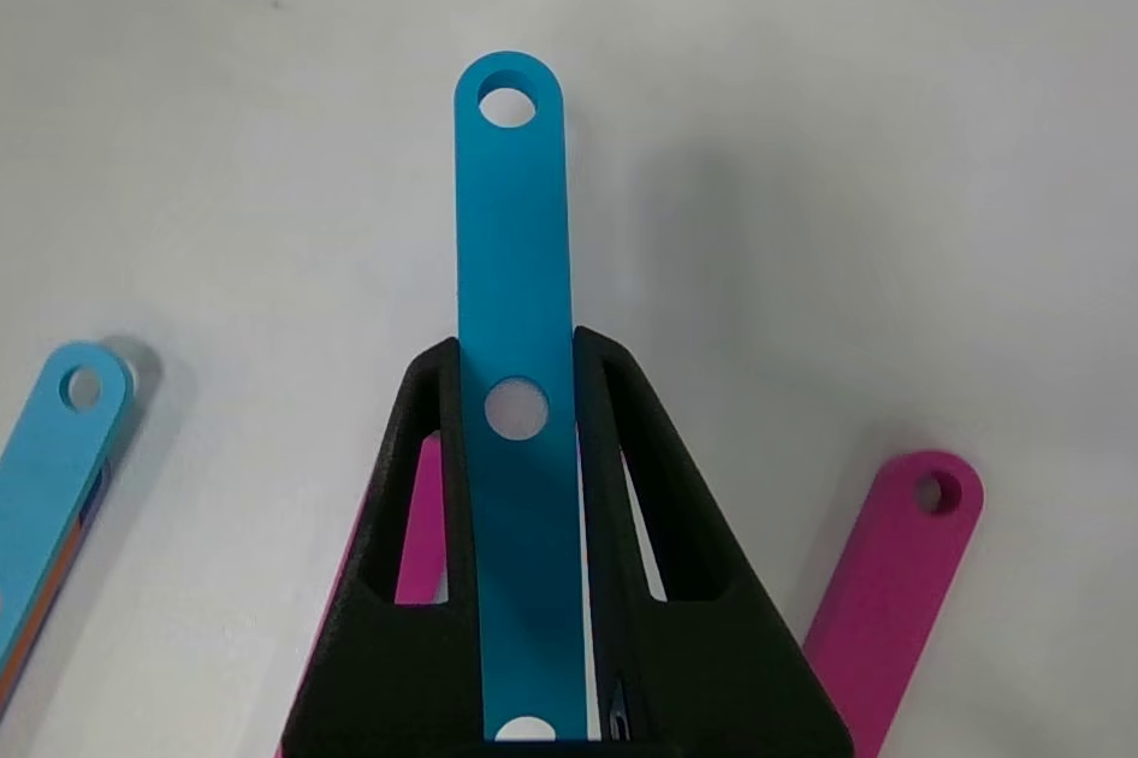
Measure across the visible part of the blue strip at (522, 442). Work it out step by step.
True span ≈ 10.9 cm
Opposite edges: (501, 52), (537, 715)
Span in pixels = √((537 - 501)² + (715 - 52)²) = 664 px
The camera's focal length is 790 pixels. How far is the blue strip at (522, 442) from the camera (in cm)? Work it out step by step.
Depth = focal length · true span / span in pixels = 790 · 10.9 / 664 = 13.0 cm
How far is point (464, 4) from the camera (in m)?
0.178
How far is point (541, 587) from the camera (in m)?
0.123
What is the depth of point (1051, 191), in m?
0.161
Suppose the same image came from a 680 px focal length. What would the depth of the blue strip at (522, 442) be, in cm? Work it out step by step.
Depth = focal length · true span / span in pixels = 680 · 10.9 / 664 = 11.2 cm
